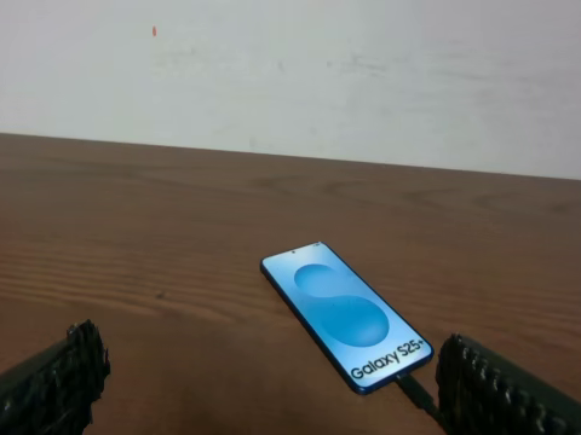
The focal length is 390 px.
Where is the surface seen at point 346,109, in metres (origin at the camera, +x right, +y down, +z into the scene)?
(0.082, -0.159, 0.582)

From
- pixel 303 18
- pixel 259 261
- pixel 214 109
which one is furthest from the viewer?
pixel 214 109

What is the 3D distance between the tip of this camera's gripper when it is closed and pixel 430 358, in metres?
0.243

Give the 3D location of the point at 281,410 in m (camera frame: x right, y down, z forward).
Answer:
(-0.006, 0.128, 0.259)

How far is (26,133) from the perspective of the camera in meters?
0.612

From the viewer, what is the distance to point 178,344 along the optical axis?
295 mm

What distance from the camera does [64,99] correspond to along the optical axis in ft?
1.896

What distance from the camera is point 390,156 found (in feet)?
2.040

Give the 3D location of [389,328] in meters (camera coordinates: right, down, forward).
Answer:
(0.078, 0.089, 0.317)

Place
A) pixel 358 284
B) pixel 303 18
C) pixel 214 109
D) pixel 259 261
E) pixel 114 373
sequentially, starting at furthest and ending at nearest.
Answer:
1. pixel 214 109
2. pixel 303 18
3. pixel 259 261
4. pixel 358 284
5. pixel 114 373

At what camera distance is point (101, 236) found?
39.9cm

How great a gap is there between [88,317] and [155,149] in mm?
352

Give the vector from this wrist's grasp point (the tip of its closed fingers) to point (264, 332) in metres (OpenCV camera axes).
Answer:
(-0.016, 0.058, 0.217)

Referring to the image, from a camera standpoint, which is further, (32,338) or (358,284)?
(358,284)

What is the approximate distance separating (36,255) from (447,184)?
520 millimetres

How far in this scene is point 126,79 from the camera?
56.1 centimetres

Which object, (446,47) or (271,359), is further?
(446,47)

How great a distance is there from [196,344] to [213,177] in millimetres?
287

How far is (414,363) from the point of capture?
0.291 meters

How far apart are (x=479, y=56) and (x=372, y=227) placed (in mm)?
296

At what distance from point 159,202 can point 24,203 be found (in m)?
0.153

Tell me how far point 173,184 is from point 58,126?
0.254 meters

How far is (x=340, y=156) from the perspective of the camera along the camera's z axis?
0.623m

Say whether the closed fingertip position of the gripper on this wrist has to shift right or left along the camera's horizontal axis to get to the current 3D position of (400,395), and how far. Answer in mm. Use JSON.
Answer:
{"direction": "right", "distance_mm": 81}

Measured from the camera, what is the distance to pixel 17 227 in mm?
399

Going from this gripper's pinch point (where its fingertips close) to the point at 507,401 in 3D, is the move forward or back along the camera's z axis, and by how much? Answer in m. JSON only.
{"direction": "back", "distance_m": 0.023}

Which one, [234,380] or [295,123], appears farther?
[295,123]
